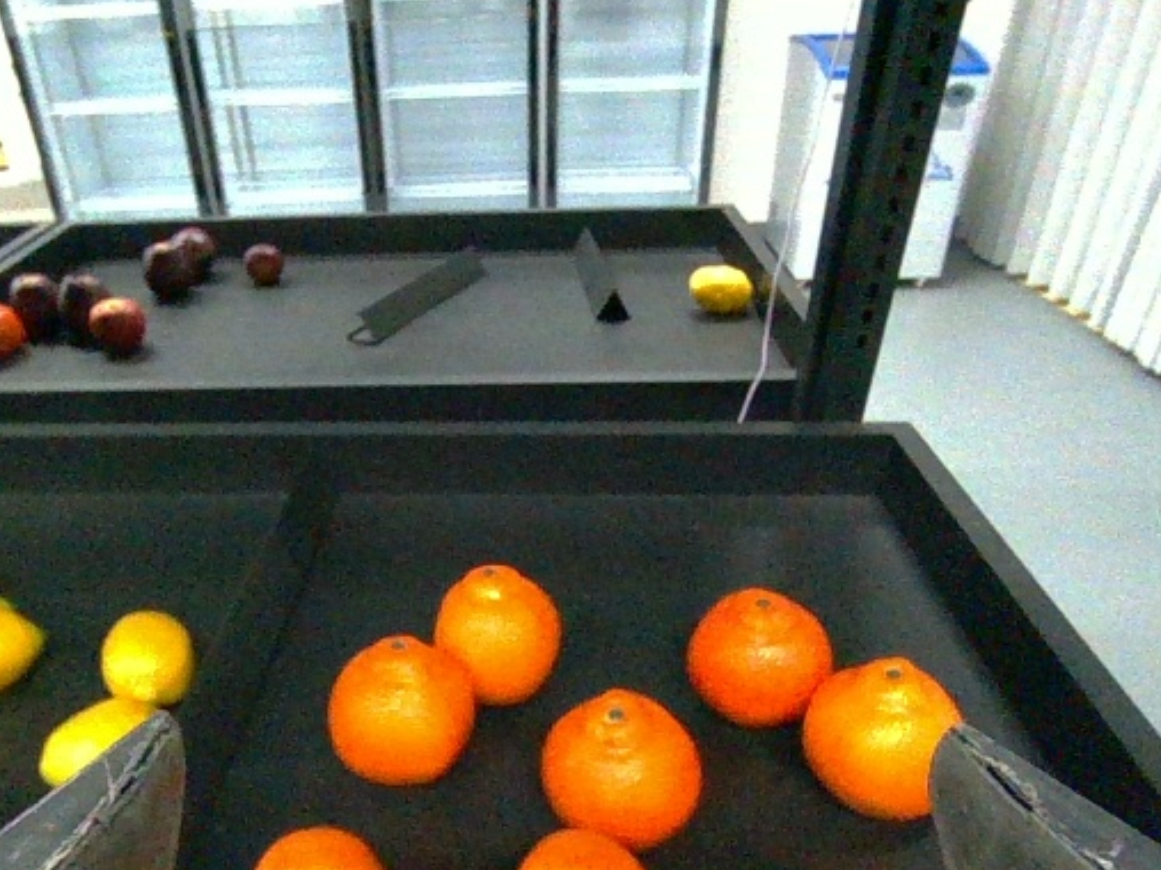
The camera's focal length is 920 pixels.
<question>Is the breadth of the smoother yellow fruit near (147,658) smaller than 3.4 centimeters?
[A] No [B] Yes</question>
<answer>A</answer>
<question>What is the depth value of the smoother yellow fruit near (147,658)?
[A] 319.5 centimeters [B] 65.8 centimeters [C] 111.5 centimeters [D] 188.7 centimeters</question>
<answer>B</answer>
